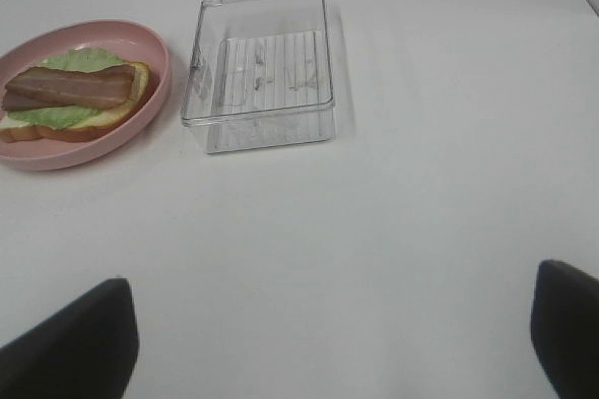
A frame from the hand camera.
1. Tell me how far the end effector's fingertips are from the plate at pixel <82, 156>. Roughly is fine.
16 inches
